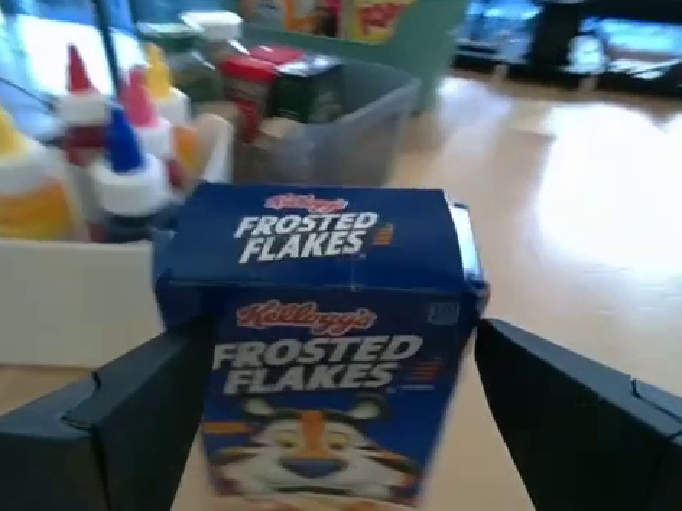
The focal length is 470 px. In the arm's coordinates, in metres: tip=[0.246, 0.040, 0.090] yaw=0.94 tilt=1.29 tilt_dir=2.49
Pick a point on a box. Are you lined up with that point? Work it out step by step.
Box: at (318, 338)
Going straight down, the gripper lands at: (343, 337)
Gap right in the image ≈ -0.006 m
Gap up in the image ≈ 0.001 m
Image right, in the arm's axes = (cos(yaw), sin(yaw)) = (cos(0.94), sin(0.94)) = (0.590, 0.808)
Image up, in the arm's axes = (-sin(yaw), cos(yaw)) = (-0.808, 0.590)
Move = gap right × image right + gap up × image up = -0.006 × (0.590, 0.808) + 0.001 × (-0.808, 0.590) = (-0.004, -0.004) m
Goal = tip + move = (0.246, 0.040) + (-0.004, -0.004) = (0.242, 0.036) m
Distance to move = √((-0.004)² + (-0.004)²) = 0.006 m
Lined up (within 0.02 m)? 0.006 < 0.02, so yes
